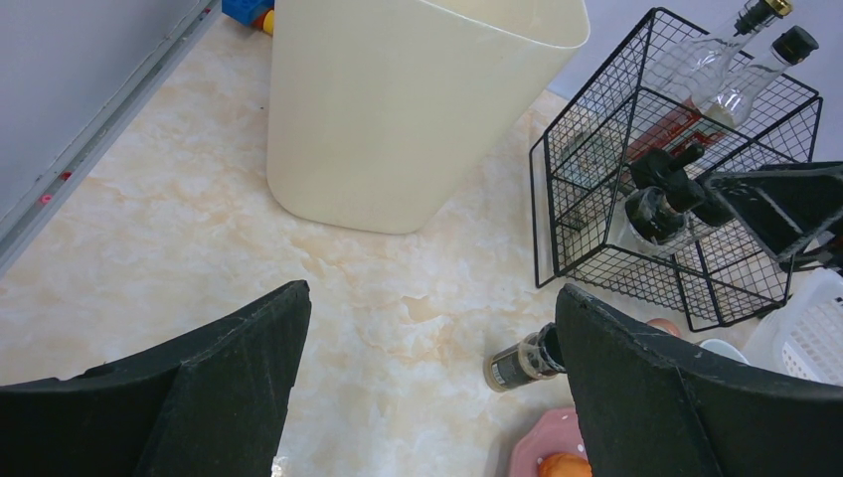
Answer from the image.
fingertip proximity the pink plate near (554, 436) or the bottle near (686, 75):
the pink plate
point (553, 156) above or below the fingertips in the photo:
above
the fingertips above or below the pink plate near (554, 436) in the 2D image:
above
